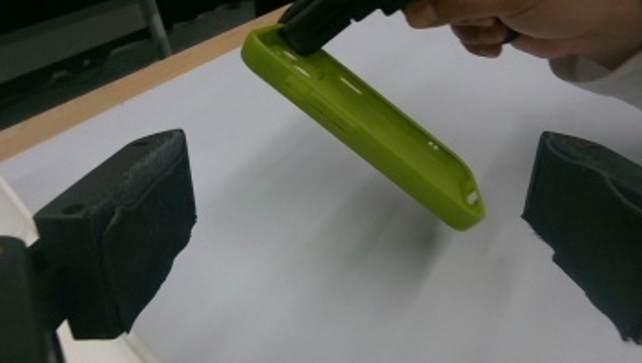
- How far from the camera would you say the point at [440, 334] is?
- approx. 0.217 m
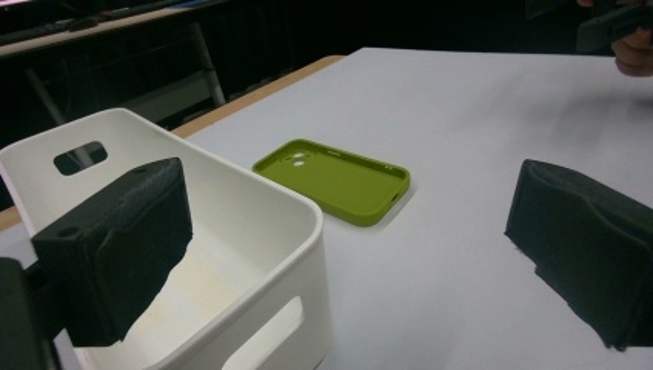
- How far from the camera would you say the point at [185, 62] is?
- approx. 2.029 m
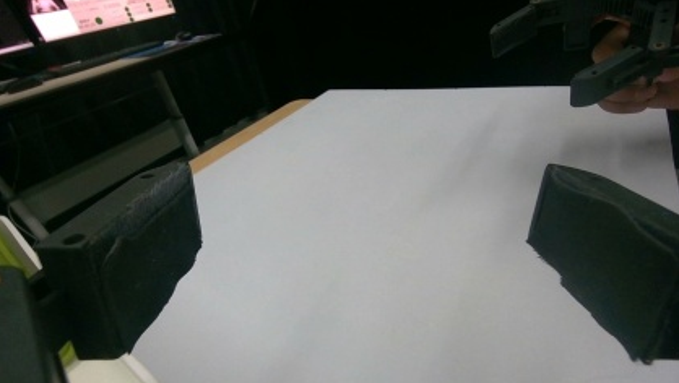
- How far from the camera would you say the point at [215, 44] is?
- approx. 1.310 m
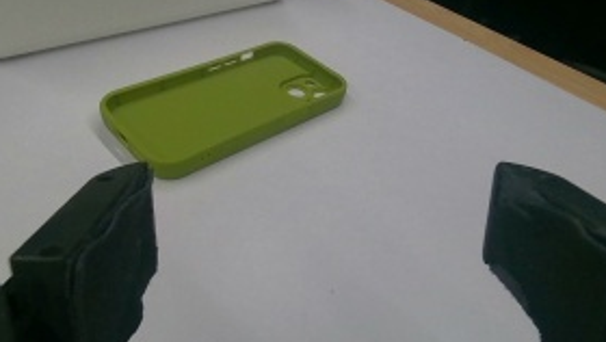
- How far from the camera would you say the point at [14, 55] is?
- approx. 0.302 m
